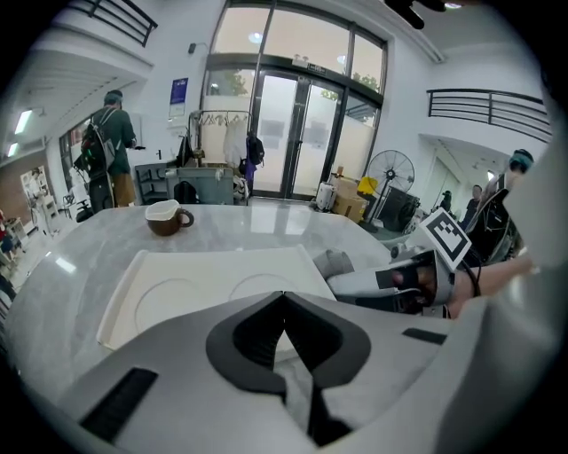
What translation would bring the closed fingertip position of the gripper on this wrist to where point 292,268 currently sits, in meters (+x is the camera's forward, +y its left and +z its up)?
(0.070, -0.006, -0.003)

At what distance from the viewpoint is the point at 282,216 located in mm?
474

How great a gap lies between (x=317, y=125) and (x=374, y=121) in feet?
4.543

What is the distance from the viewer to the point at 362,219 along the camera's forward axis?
2532mm

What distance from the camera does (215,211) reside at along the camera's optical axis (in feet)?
1.426

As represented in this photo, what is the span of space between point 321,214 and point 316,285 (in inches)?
17.11

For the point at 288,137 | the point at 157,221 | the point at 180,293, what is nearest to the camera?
the point at 180,293

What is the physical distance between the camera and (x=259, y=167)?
2.422 metres

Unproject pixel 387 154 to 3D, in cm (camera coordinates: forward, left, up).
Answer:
(185.2, -184.9, 128.0)

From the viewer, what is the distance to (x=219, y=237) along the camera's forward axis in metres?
0.326

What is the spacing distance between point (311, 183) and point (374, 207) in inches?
54.48

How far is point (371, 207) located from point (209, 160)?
3.263 meters

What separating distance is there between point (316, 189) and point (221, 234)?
107.70 inches

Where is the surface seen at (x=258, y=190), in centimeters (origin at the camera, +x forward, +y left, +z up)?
(264.6, 48.1, 74.8)

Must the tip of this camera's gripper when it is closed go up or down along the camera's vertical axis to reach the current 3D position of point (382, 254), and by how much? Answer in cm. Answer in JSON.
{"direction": "down", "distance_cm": 3.3}

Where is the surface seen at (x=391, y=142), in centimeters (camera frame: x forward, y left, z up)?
(193.7, -213.1, 165.9)

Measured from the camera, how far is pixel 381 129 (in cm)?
207.2

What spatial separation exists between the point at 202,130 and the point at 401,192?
384.4 centimetres

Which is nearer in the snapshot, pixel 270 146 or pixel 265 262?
pixel 265 262

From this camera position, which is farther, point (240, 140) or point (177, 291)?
point (240, 140)

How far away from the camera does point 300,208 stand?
8.350ft

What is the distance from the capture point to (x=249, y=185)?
2.397 metres

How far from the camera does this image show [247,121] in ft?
5.744

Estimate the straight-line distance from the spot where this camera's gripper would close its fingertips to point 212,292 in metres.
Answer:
0.089

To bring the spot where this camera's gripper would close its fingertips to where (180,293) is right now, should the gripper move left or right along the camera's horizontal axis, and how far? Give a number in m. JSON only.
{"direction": "left", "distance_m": 0.119}

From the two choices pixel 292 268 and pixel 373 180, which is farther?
pixel 373 180

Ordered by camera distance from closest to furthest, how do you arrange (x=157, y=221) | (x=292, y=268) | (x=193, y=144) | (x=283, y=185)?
(x=292, y=268)
(x=157, y=221)
(x=193, y=144)
(x=283, y=185)
